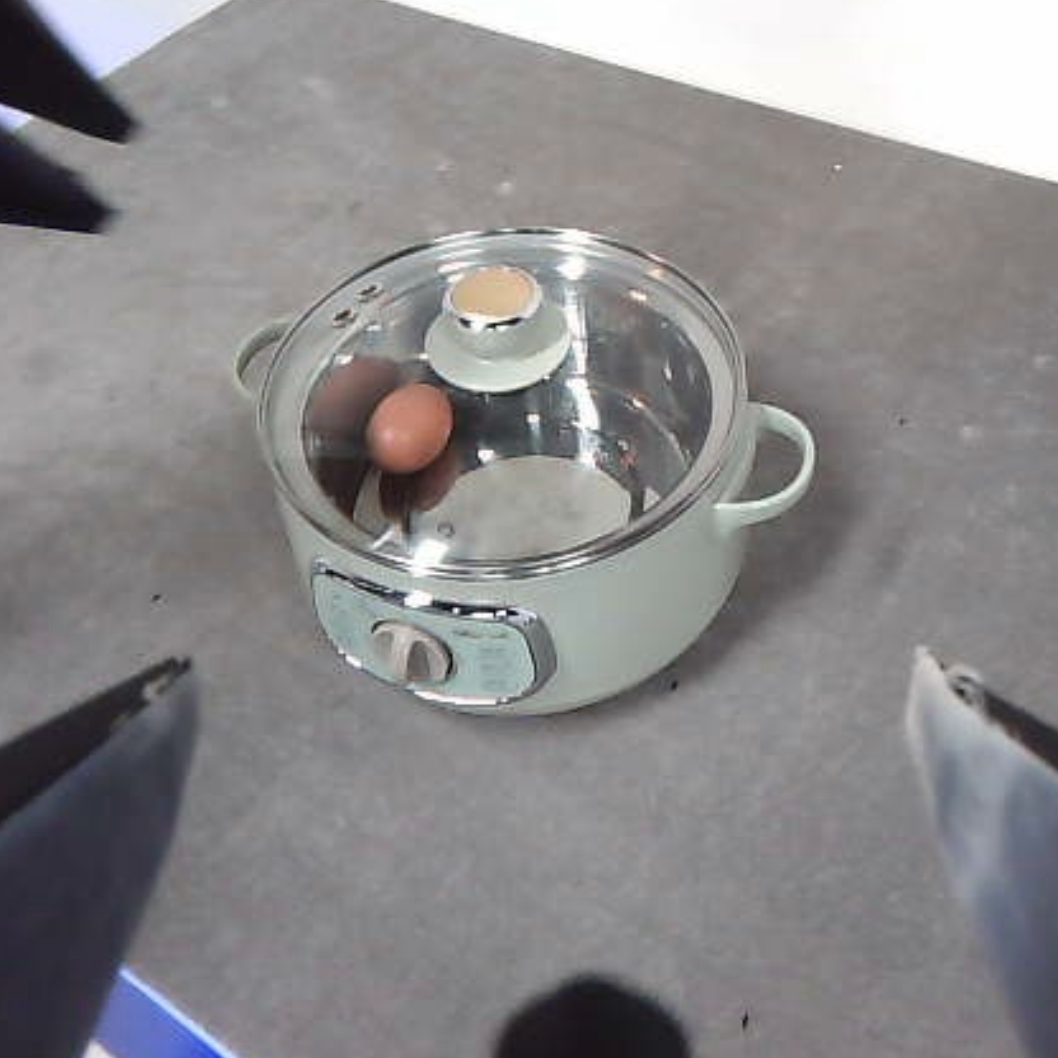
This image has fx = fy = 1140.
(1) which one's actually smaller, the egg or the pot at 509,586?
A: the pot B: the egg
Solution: B
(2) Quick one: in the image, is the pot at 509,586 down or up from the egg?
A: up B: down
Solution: B
